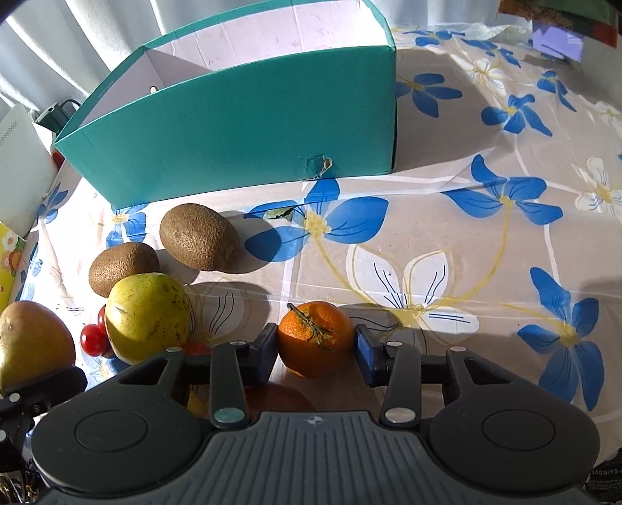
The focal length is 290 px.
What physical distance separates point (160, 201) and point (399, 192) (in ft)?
0.713

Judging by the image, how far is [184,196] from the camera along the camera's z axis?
0.245 meters

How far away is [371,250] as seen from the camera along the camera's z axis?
0.627 feet

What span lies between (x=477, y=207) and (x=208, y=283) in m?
0.208

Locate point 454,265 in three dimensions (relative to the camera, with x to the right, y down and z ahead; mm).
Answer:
(93, 3, 176)

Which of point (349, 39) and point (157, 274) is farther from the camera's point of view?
point (349, 39)

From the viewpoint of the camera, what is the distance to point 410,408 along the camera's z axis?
0.058 metres

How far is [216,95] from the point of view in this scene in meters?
0.150

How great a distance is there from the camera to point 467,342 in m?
0.154

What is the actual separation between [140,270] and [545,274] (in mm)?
291

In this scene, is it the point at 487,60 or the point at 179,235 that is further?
the point at 487,60

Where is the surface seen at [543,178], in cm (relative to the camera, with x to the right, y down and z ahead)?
(20.6, -7.5, 19.3)

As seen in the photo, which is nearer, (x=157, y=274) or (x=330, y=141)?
(x=157, y=274)

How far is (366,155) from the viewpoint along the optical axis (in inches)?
7.88

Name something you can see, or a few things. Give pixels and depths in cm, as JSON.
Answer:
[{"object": "box", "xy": [232, 136], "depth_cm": 18.3}, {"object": "tangerine", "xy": [311, 334], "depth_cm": 12.1}, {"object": "yellow pear", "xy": [146, 315], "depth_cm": 14.0}]

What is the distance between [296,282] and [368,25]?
0.263 meters

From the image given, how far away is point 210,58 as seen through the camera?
290mm

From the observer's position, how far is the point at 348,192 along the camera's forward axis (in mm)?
215
